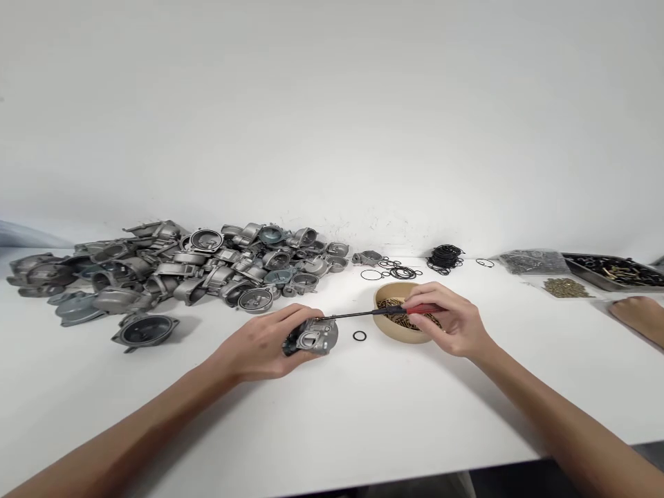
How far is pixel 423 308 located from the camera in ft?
0.853

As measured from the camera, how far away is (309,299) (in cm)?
44.4

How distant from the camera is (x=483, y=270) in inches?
23.24

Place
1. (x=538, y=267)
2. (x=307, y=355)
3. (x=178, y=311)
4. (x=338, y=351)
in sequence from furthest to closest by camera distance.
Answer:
1. (x=538, y=267)
2. (x=178, y=311)
3. (x=338, y=351)
4. (x=307, y=355)

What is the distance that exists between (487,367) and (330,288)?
315mm

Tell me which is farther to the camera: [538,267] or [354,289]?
[538,267]

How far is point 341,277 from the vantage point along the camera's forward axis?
51.8cm

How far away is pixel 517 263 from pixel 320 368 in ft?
2.165

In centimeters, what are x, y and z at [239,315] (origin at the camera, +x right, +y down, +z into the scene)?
(-16.4, 16.0, 41.8)

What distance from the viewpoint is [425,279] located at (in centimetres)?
52.6

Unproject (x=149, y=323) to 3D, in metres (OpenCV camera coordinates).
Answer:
(-0.271, 0.149, 0.361)

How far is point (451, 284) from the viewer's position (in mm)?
512

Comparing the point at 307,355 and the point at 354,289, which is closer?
the point at 307,355

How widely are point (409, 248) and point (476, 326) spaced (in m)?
0.407

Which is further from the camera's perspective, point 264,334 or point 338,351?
point 338,351

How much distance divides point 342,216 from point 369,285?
23.5 cm

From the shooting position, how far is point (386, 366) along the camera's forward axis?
1.010 ft

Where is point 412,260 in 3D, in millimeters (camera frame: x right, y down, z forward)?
(242, 46, 612)

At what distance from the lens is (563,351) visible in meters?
0.349

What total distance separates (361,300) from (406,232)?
0.925 ft

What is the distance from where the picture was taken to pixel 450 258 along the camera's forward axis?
559mm

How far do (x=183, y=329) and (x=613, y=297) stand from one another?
1.008m

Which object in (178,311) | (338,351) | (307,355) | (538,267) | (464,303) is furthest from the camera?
(538,267)
